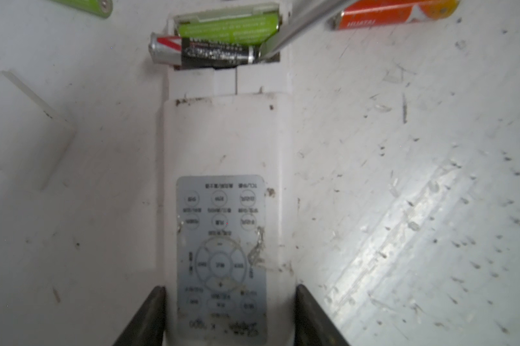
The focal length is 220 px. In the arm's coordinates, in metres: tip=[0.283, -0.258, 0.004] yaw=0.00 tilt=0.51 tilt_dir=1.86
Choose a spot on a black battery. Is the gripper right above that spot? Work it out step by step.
Black battery: pixel (205, 50)
Where the gripper would land: (227, 297)
Offset right in the picture ≈ -0.007 m
Offset up in the picture ≈ 0.095 m
Picture right, in the arm's axes = (cos(yaw), sin(yaw)) = (cos(0.00), sin(0.00)) = (1.000, 0.000)
Picture up, in the arm's axes = (-sin(yaw), cos(yaw)) = (0.000, 1.000)
Move = offset right · picture right + offset up · picture up = -0.007 · (1.000, 0.000) + 0.095 · (0.000, 1.000) = (-0.007, 0.095) m
Goal = tip + move = (0.283, -0.258) + (-0.007, 0.095) = (0.276, -0.163) m
Distance to move = √((-0.007)² + 0.095²) = 0.095 m
Lined up (within 0.02 m)? 0.095 ≥ 0.02, so no
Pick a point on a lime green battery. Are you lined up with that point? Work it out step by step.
Lime green battery: pixel (227, 25)
Where the gripper would land: (227, 297)
Offset right in the picture ≈ 0.001 m
Offset up in the picture ≈ 0.107 m
Picture right, in the arm's axes = (cos(yaw), sin(yaw)) = (cos(0.00), sin(0.00)) = (1.000, 0.000)
Picture up, in the arm's axes = (-sin(yaw), cos(yaw)) = (0.000, 1.000)
Move = offset right · picture right + offset up · picture up = 0.001 · (1.000, 0.000) + 0.107 · (0.000, 1.000) = (0.001, 0.107) m
Goal = tip + move = (0.283, -0.258) + (0.001, 0.107) = (0.284, -0.151) m
Distance to move = √(0.001² + 0.107²) = 0.107 m
Lined up (within 0.02 m)? 0.107 ≥ 0.02, so no
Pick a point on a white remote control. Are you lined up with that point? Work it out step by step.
White remote control: pixel (222, 140)
Where the gripper would land: (227, 297)
Offset right in the picture ≈ 0.000 m
Offset up in the picture ≈ 0.062 m
Picture right, in the arm's axes = (cos(yaw), sin(yaw)) = (cos(0.00), sin(0.00)) = (1.000, 0.000)
Picture up, in the arm's axes = (-sin(yaw), cos(yaw)) = (0.000, 1.000)
Move = offset right · picture right + offset up · picture up = 0.000 · (1.000, 0.000) + 0.062 · (0.000, 1.000) = (0.000, 0.062) m
Goal = tip + move = (0.283, -0.258) + (0.000, 0.062) = (0.283, -0.196) m
Distance to move = √(0.000² + 0.062²) = 0.062 m
Lined up (within 0.02 m)? 0.062 ≥ 0.02, so no
